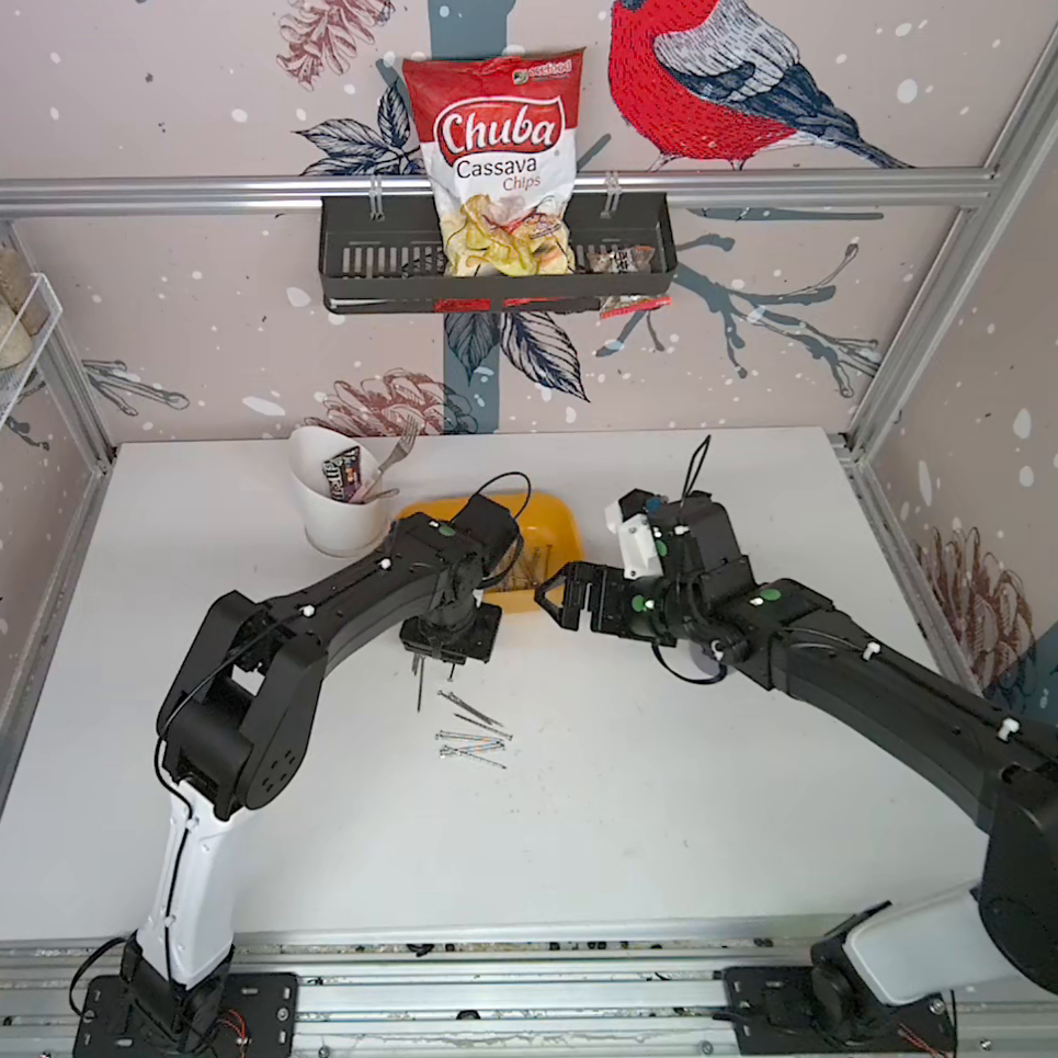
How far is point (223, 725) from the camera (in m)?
0.546
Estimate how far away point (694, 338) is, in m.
1.174
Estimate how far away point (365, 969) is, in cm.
78.3
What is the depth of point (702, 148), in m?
0.953
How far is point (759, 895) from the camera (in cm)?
82.6
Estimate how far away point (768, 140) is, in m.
0.945
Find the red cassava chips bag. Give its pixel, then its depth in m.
(500, 134), 0.816 m
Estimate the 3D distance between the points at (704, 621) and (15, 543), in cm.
98.1
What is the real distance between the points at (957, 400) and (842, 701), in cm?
71.6
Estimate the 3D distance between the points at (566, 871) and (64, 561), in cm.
81.9
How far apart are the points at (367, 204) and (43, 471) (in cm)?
62.3
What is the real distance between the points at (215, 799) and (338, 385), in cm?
77.4
